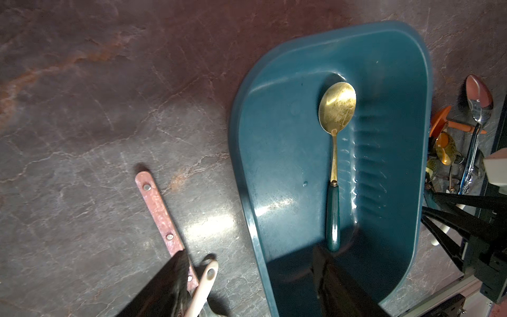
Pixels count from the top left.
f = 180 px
### Ranked by vertical place in the image, with rank 1 nearest the top edge, which of the cream handle at (208, 278) or the gold spoon at (337, 107) has the lower-numbered rank?
A. the gold spoon
B. the cream handle
A

### If you removed whichever of the cream handle at (208, 278) or the gold spoon at (337, 107) is further right in the image, which would remain?
A. the cream handle
B. the gold spoon
A

### If someone who confuses left with right were asked to point at the object on the right here, which would they point at, the gold spoon at (337, 107) or the cream handle at (208, 278)?
A. the cream handle
B. the gold spoon
A

